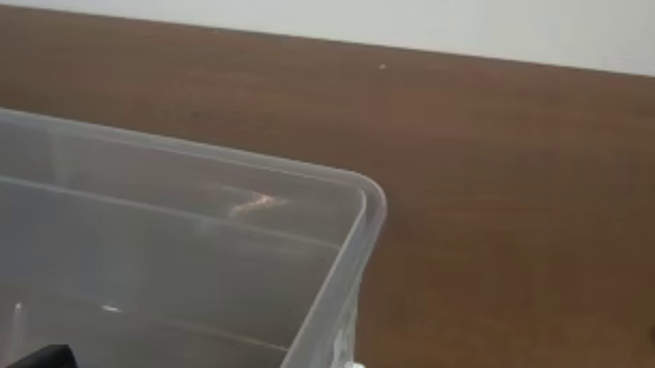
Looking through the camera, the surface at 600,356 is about 32.3 centimetres away.
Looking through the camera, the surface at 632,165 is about 46.3 centimetres away.
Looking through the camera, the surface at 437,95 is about 55.5 centimetres away.
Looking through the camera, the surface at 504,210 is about 42.1 centimetres away.
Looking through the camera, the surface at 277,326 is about 31.8 centimetres away.
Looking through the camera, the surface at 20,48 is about 62.5 centimetres away.
